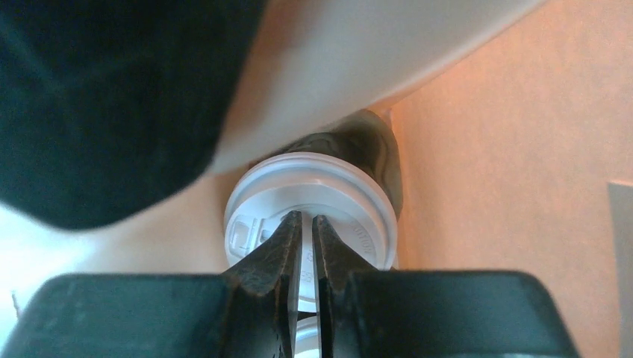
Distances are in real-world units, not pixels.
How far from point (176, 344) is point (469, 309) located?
2.9cm

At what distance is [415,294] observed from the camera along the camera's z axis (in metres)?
0.033

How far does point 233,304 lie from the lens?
0.041 m

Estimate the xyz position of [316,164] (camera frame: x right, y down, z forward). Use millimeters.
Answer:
(2, -8, 143)

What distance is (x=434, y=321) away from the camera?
0.031m

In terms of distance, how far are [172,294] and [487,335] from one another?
0.031 meters

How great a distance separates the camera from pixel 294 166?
146mm

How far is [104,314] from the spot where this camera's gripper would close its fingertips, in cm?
11.9

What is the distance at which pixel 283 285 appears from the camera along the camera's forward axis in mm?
79

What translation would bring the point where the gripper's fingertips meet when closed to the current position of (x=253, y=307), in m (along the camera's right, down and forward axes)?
(-0.005, -0.001, -0.104)

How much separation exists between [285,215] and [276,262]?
0.202 ft

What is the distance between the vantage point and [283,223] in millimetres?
132

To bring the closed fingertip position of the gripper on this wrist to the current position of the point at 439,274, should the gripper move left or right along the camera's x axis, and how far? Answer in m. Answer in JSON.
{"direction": "right", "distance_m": 0.017}

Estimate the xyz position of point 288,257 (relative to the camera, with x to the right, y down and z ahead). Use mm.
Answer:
(-7, 22, 97)

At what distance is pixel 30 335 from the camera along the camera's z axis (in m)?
0.030

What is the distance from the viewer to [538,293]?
0.033 m

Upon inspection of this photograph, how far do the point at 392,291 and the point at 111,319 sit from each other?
0.092 feet

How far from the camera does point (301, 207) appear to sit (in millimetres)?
147

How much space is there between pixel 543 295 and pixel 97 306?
46mm

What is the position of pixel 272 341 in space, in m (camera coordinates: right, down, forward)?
(-0.008, 0.031, 0.062)
